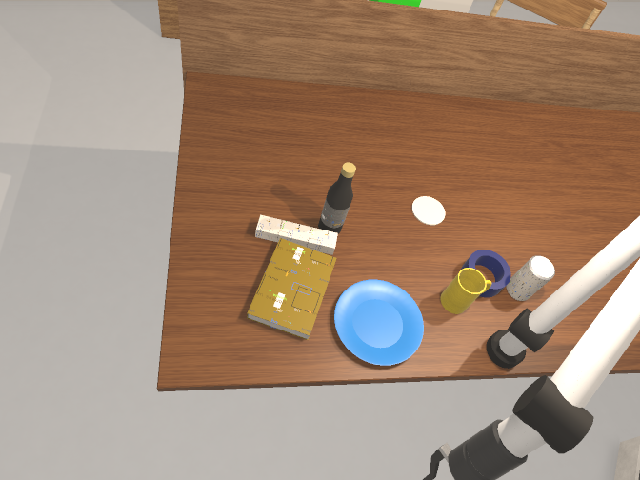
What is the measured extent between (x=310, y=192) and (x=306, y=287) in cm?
29.6

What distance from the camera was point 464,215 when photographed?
1.377m

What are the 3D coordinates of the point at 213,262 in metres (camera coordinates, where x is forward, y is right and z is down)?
(1.171, -0.245, 0.052)

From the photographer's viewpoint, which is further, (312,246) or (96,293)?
(96,293)

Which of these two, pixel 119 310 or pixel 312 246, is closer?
pixel 312 246

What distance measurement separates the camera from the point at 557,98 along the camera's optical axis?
1694mm

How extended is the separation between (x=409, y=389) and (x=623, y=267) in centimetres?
117.5

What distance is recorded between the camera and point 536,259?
1.180 m

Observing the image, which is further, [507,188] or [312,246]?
[507,188]

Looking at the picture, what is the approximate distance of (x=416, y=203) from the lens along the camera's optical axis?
4.483 ft

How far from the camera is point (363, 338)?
1.126 m

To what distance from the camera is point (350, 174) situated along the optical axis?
1086mm

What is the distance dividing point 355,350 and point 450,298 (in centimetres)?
26.1

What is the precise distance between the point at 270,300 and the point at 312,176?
1.320 ft

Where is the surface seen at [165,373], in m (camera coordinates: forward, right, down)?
(1.018, -0.310, 0.268)

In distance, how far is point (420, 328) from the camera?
3.769 feet

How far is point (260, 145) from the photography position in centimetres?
138.9
